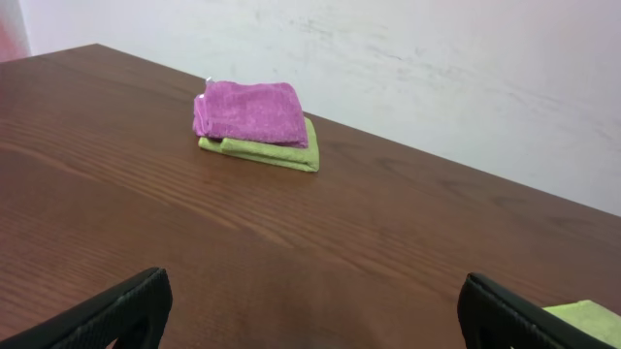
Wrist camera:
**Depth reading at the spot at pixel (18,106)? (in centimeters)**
40.6

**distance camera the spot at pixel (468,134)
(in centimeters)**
61.4

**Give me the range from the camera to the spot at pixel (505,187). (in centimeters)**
58.5

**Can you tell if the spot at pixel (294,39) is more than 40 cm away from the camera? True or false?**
true

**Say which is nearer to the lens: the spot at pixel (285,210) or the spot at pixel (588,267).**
spot at pixel (285,210)

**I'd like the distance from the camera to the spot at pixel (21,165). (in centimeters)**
32.5

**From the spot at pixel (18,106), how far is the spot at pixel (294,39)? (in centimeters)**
43.3

